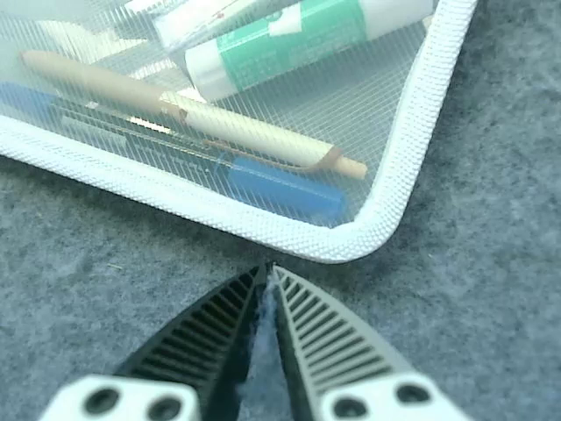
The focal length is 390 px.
Which one is closer to the lens, the surface at (157, 354) or the surface at (202, 274), in this image?

The surface at (157, 354).

Which one is closer to the lens, the surface at (422, 167) or the surface at (336, 381), in this image?

The surface at (336, 381).

Which one is closer to the lens, the surface at (152, 102) or the surface at (514, 28), in this image?

The surface at (514, 28).

What depth would a depth sensor at the camera report for the surface at (221, 267) in cm?

14.4 cm.

